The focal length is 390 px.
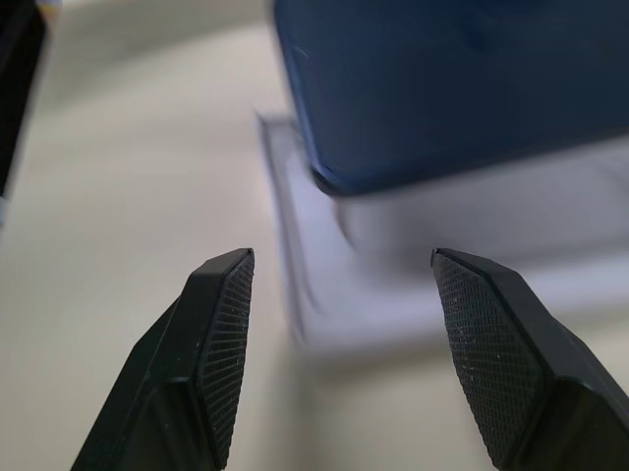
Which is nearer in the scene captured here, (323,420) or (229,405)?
(229,405)

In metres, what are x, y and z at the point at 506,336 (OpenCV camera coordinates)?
(0.033, 0.017, 0.066)

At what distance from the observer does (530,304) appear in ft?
0.22

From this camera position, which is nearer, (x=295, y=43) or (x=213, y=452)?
(x=213, y=452)

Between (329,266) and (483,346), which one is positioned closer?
(483,346)

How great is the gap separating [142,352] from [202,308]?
1.2 cm

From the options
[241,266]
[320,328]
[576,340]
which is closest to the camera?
[576,340]

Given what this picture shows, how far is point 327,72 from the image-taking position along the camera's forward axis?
0.11 m

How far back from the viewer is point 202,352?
62 millimetres

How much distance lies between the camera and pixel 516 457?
64 mm

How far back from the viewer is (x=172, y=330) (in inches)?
2.58

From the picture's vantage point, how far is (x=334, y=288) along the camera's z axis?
0.14 m

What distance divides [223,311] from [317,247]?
0.267 feet

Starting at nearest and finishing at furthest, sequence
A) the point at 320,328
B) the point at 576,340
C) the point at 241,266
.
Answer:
the point at 576,340 < the point at 241,266 < the point at 320,328

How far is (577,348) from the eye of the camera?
6.0 cm

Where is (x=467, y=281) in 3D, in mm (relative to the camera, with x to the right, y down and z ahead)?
(33, 10, 83)

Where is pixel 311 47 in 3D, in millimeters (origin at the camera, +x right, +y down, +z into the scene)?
(0, -56, 116)

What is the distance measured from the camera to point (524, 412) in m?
0.06

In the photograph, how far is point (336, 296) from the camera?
5.44 inches

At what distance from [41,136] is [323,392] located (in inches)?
7.00

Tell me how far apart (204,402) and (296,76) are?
0.09 metres

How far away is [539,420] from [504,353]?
11 mm
